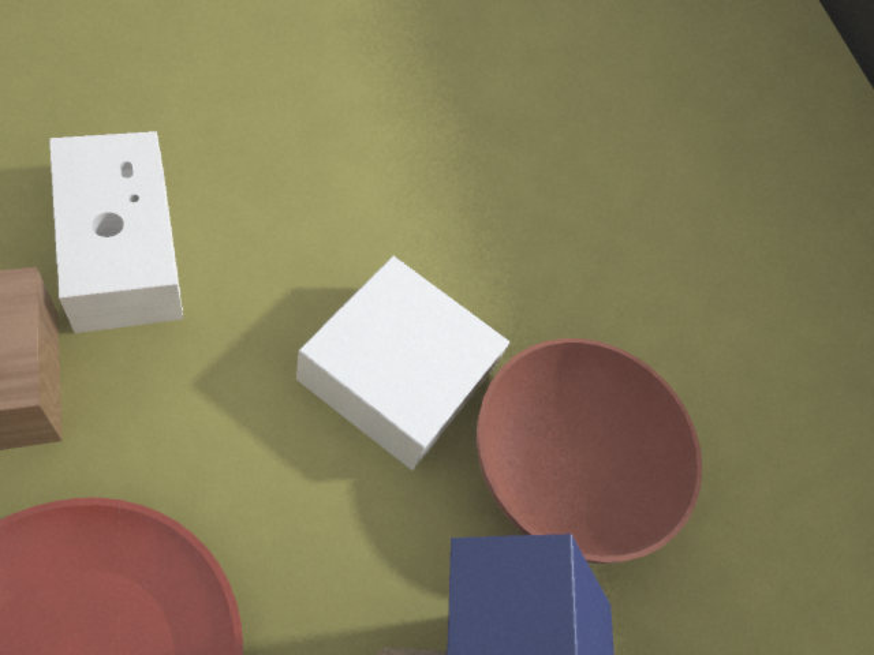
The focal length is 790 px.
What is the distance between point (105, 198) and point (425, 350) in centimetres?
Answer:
21
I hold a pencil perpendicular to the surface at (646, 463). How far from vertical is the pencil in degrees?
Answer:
43
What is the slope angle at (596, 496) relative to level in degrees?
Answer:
2
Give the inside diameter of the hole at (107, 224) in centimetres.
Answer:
2
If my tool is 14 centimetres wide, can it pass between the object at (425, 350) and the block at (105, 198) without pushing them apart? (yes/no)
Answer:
no
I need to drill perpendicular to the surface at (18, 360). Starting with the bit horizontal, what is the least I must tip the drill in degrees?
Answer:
90
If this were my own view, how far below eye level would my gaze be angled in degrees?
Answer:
60
